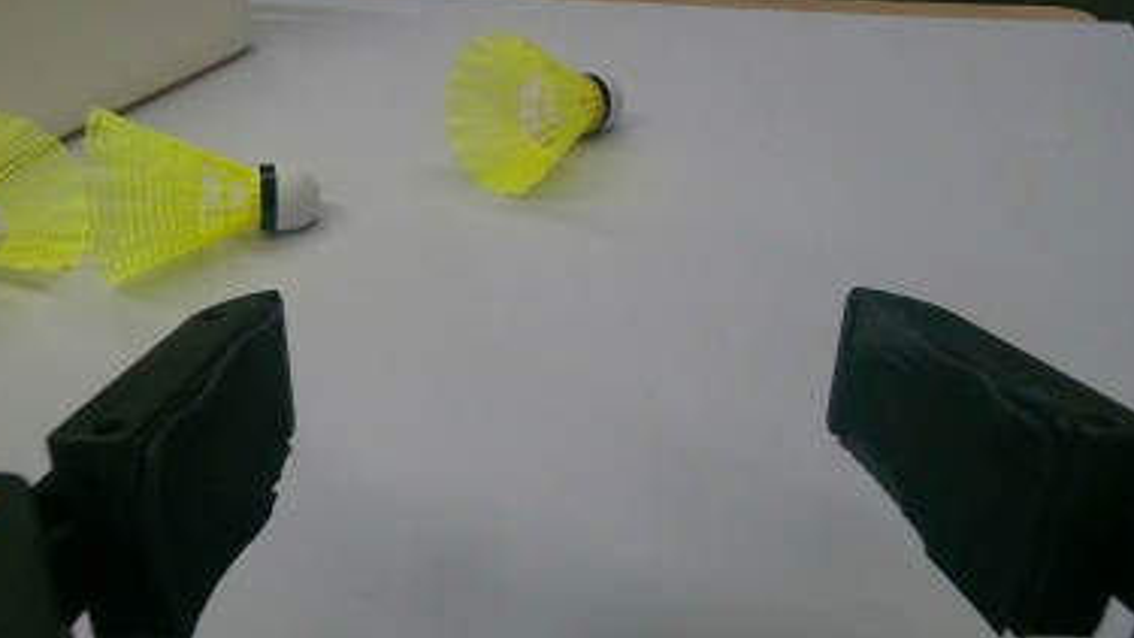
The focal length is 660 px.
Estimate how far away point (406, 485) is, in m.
0.17
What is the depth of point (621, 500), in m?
0.16
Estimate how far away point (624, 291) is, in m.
0.22
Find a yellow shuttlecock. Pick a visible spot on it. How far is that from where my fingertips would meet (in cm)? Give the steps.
Where the fingertips would meet: pixel (555, 316), depth ≈ 11.2 cm
Yellow shuttlecock: pixel (524, 104), depth ≈ 30.0 cm
Ahead = object depth - fingertip depth = 30.0 - 11.2 = 18.8 cm
Right of the fingertips ≈ 0.1 cm
Down from the fingertips ≈ -8.6 cm
Straight-line distance = sqrt(ahead^2 + right^2 + down^2) = sqrt(18.8^2 + 0.1^2 + (-8.6)^2) = 20.7 cm
